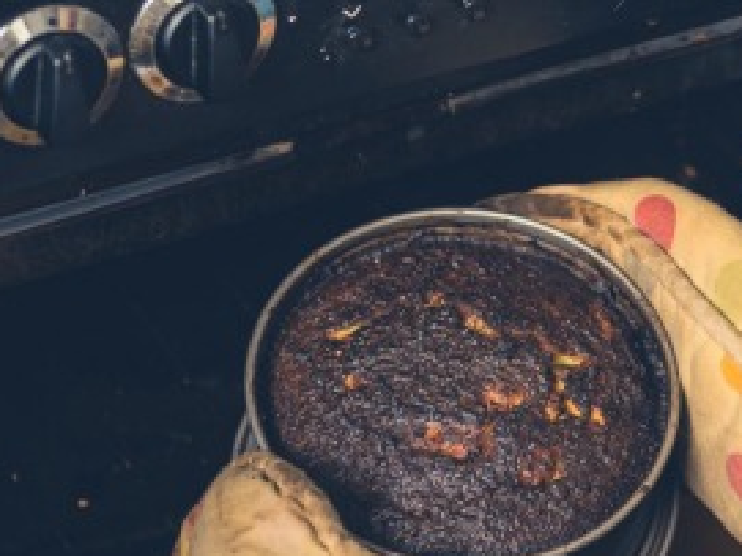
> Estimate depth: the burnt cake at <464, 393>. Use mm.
Around 1440mm
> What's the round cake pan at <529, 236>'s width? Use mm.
Around 201mm
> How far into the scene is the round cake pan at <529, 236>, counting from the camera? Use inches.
Around 58.8in
